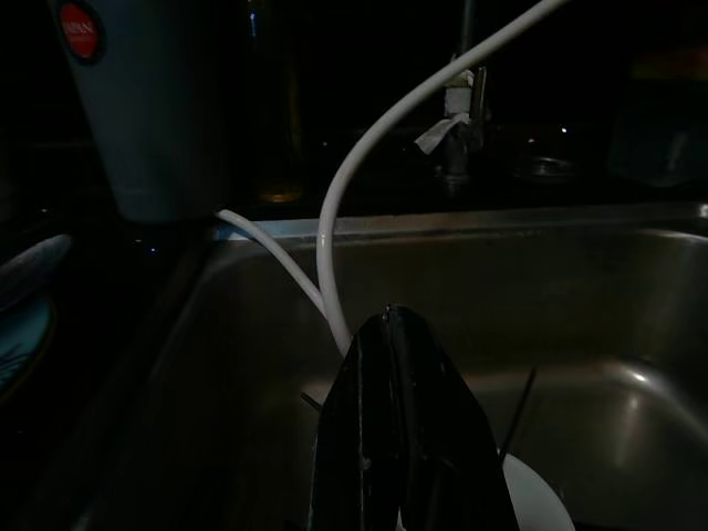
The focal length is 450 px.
estimated 3D distance, the spot at pixel (38, 324) to the spot at pixel (471, 123) (meters): 0.371
deeper object, the spot at pixel (53, 462) vs the spot at pixel (38, 324): spot at pixel (38, 324)
depth reading for the spot at pixel (593, 394) (meters): 0.492
range to the spot at pixel (430, 252) (meters): 0.451
range to the spot at pixel (471, 123) (meters): 0.419
viewer distance to the spot at pixel (633, 205) (meters): 0.469
the spot at pixel (633, 205) ↔ the spot at pixel (430, 252) distance (meters): 0.226
the spot at pixel (571, 251) depth value (meters): 0.460
